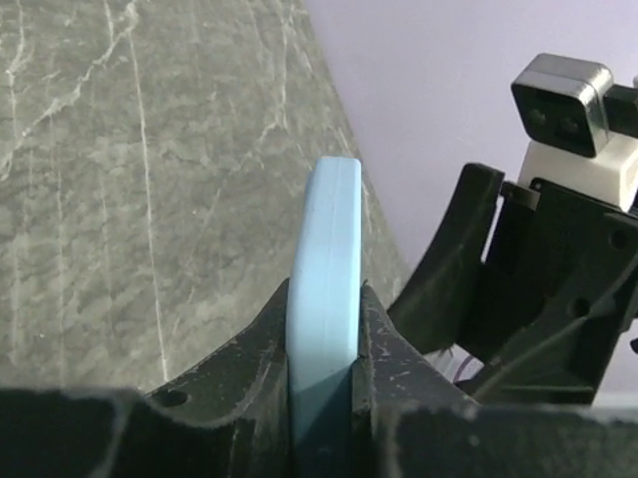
Query: Measured from the camera, is pixel [148, 366] farther than the case @ [324, 289]? Yes or no?
Result: Yes.
Query: Estimate the camera's range to pixel [538, 73]. I need it in mm. Reply in plain English.
Result: Maybe 255 mm.
Query: camera to pixel [424, 217] distance pls
I need it in mm. Reply in plain English.
Result: It's 837 mm away.
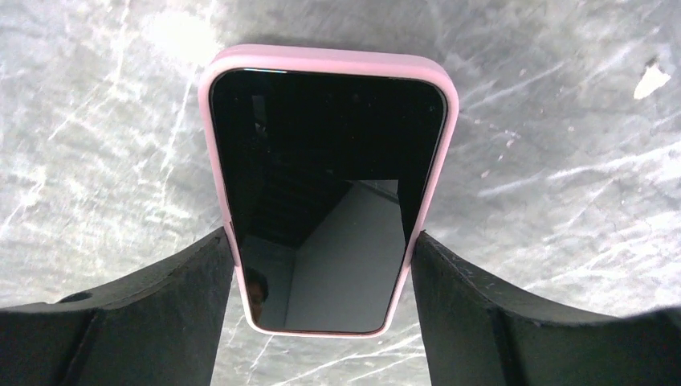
Query: Measured from the camera, is pixel [153, 137] farther than the pink phone case @ [321, 58]? Yes or no?
Result: Yes.
Query: Estimate the camera's range to pixel [112, 87]. I need it in mm. Reply in plain English.
Result: Maybe 119 mm.
Query: camera to pixel [181, 149] distance pls
I need it in mm. Reply in plain English.
Result: It's 135 mm away.
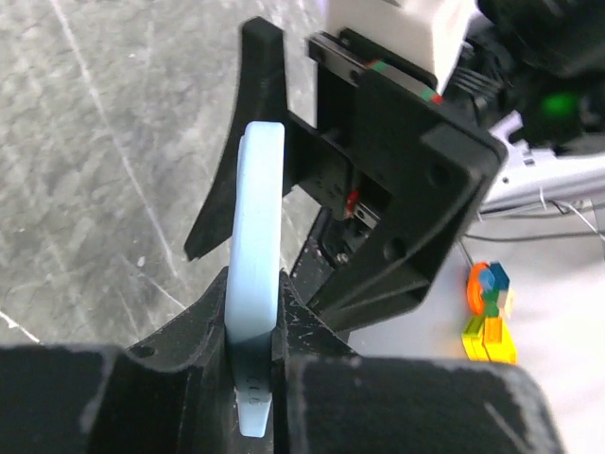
Query: Measured from the camera, is the pale blue case @ [259, 218] farther than pixel [401, 101]? Yes or no?
Result: No.
Query: Estimate the camera's range to pixel [306, 296]. I need it in mm. Reply in plain English.
Result: Maybe 442 mm.
Query: camera to pixel [514, 90] distance pls
I need it in mm. Reply in plain English.
Result: It's 200 mm away.
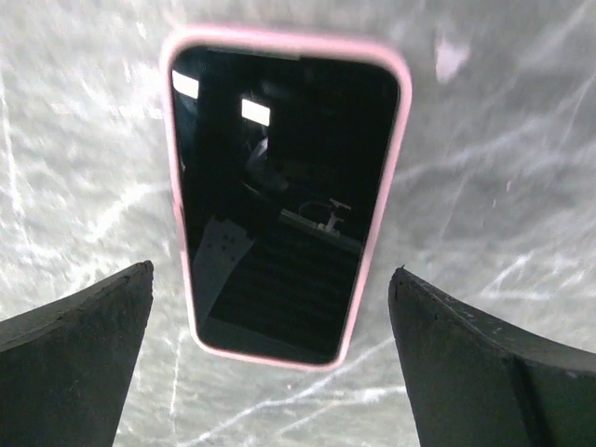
Query: Measured from the camera, is pixel [520, 209] farther than pixel [298, 42]? Yes or no?
Result: Yes.
Query: Estimate the camera's range to the pink phone case @ [284, 196]. I need it in mm. Reply in plain English.
Result: Maybe 147 mm.
Query: camera to pixel [543, 189] distance pls
I need it in mm. Reply in plain English.
Result: It's 144 mm away.
